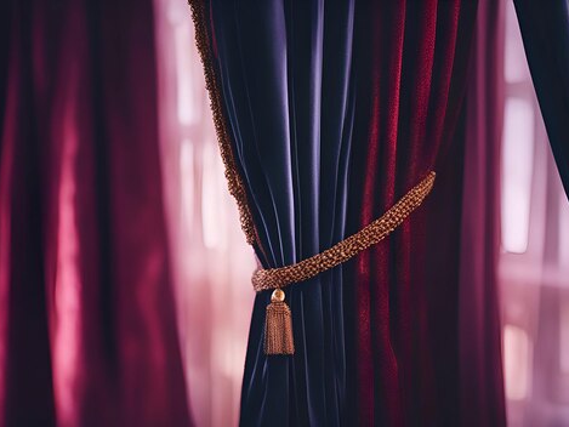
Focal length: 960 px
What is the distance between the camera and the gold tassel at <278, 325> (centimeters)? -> 178.8 centimeters
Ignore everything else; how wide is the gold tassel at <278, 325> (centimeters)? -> 4.8 centimeters
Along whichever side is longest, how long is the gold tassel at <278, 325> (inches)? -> 4.7 inches
